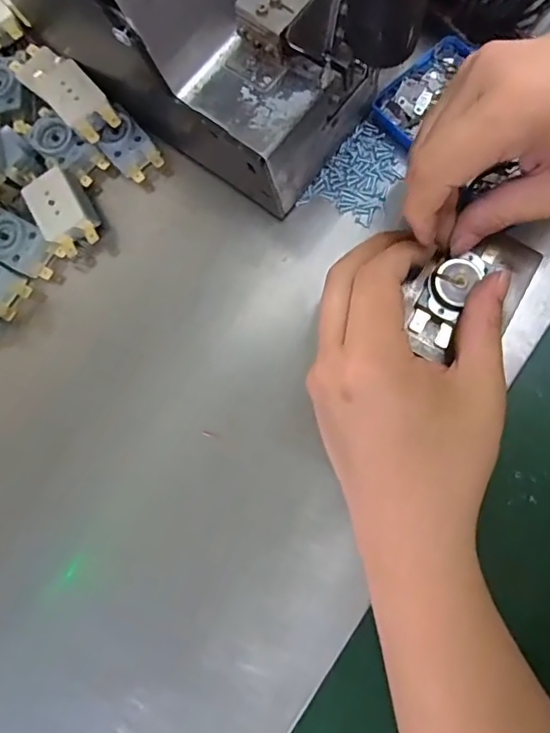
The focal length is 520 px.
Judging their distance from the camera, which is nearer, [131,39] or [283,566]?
[131,39]

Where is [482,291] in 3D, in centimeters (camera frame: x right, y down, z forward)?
(9.9, -3.7, 23.6)

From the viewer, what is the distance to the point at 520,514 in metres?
0.291

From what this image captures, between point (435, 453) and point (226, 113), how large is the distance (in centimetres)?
17.7

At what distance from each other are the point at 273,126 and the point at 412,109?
0.114 metres

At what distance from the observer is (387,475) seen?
0.755ft

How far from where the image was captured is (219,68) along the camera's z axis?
0.760 feet

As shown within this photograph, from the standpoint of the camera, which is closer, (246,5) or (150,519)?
(246,5)

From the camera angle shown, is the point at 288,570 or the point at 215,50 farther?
the point at 288,570

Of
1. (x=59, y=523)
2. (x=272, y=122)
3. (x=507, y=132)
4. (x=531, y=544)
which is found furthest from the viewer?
(x=59, y=523)

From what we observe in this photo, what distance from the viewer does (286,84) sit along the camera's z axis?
22.5cm

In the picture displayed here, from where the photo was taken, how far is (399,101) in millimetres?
286

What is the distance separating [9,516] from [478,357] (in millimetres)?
299

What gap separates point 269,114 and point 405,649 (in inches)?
9.58

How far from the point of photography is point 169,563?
401mm

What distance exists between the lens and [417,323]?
0.855ft

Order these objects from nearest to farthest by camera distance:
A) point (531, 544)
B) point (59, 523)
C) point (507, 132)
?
1. point (507, 132)
2. point (531, 544)
3. point (59, 523)

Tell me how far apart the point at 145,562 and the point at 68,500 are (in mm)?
66

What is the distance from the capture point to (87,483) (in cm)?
39.1

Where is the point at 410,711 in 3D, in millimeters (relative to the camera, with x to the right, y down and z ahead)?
(60, 140, 249)

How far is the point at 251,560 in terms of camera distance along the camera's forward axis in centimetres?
41.4

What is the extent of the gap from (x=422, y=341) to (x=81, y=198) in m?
0.212

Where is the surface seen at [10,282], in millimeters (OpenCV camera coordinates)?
(-147, -52, 315)
